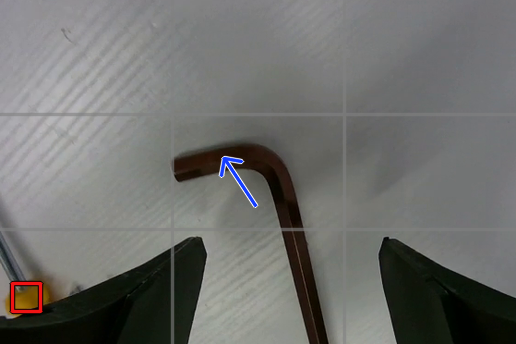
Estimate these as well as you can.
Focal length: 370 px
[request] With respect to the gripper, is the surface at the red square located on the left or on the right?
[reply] left
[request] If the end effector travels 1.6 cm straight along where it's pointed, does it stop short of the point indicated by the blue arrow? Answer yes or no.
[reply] yes
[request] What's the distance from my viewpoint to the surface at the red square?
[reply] It's about 16.0 cm away.
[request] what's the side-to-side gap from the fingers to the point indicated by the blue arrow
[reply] Just about 2.8 cm left.
